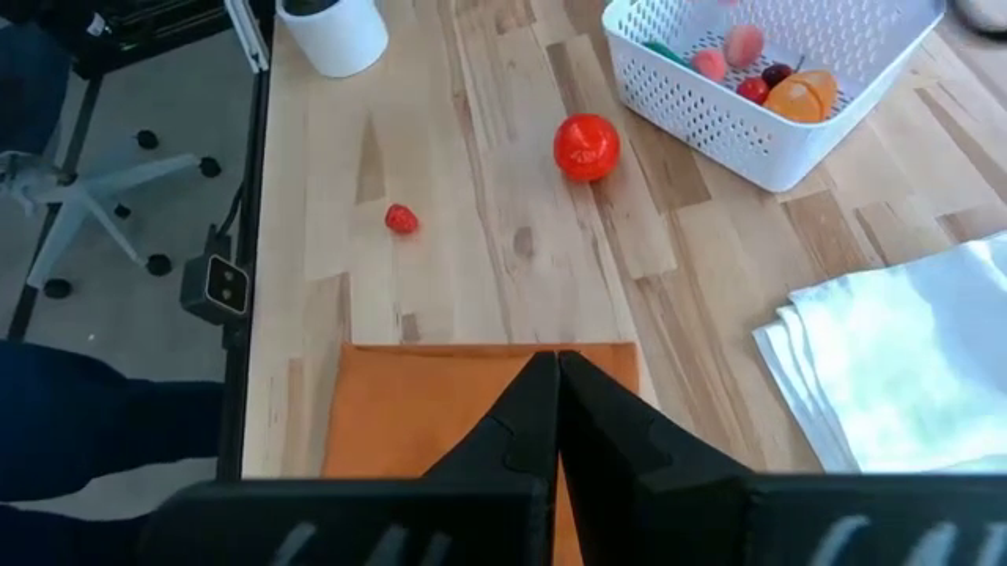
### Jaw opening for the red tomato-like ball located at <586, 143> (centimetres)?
Approx. 5.2 cm.

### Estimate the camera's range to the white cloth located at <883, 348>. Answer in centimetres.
Approx. 31.9 cm.

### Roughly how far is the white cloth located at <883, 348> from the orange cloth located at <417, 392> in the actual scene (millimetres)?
Approx. 310 mm.

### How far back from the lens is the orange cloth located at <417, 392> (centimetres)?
Approx. 37.2 cm.

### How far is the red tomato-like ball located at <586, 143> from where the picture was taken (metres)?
Approx. 0.405 m.

